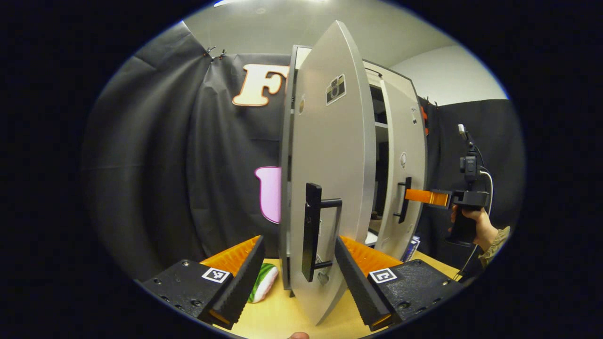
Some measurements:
### What's the distance from my viewpoint to the spot at x=201, y=109?
Approximately 20.6 inches

### What distance is the green striped toy @ x=263, y=282 from the camera at?
Approximately 16.2 inches

### Tell me which of the spot at x=343, y=89 and the spot at x=204, y=91 sits nearer to the lens.
The spot at x=343, y=89

### The green striped toy @ x=263, y=282 and the spot at x=200, y=105: distance?
Approximately 35.1 inches

